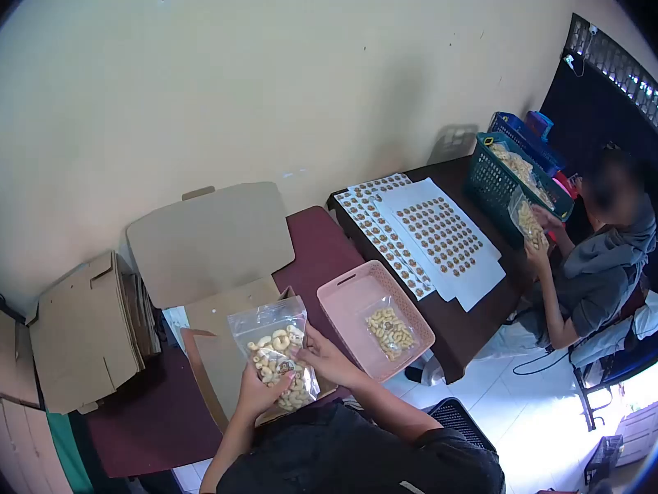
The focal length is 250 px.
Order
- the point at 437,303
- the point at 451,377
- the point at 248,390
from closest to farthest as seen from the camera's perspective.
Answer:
the point at 248,390, the point at 451,377, the point at 437,303

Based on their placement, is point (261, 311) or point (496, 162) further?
point (496, 162)

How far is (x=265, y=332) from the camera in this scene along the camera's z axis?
1.304ft

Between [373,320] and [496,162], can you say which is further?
[496,162]

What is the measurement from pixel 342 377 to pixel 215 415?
1.179 ft

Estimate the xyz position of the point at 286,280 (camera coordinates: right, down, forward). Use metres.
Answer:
(-0.135, 0.105, 0.787)

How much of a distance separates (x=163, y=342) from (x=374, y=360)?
0.643 metres

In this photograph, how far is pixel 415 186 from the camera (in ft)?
3.604

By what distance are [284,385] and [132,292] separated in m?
0.613

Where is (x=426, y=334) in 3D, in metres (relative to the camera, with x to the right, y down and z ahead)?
(0.287, 0.256, 0.670)

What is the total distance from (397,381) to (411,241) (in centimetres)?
94.1

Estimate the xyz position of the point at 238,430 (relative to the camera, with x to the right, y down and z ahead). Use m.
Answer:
(-0.149, 0.308, 0.321)

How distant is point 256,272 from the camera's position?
745 mm

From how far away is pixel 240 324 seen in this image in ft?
1.258

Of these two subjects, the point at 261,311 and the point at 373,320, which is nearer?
the point at 261,311

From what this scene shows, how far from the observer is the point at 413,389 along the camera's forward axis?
4.467 ft

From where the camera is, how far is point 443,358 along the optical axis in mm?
677

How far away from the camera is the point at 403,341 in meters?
0.681

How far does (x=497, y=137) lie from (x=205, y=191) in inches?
54.70

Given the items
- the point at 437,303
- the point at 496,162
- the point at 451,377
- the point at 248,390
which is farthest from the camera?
the point at 496,162

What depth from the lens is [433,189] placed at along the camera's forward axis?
3.647 feet

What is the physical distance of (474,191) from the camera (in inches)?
41.90

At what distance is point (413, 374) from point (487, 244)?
912mm
